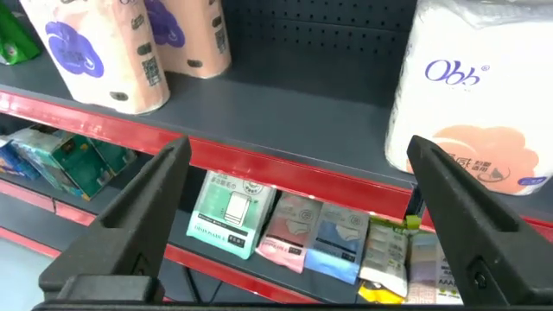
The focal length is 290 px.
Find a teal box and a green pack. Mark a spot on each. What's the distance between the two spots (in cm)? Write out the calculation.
Teal box: pixel (60, 152), depth ≈ 72.4 cm
Green pack: pixel (235, 199), depth ≈ 70.4 cm
Difference in the image plane ≈ 46.0 cm
Depth difference = 72.4 − 70.4 = 2.0 cm
Distance = √(difference in the image plane² + depth difference²) = √(46.0² + 2.0²) = 46.0 cm
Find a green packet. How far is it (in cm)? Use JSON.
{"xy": [20, 50], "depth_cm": 55.8}
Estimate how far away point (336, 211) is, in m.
0.713
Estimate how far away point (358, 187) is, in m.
0.315
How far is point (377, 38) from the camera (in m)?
0.488
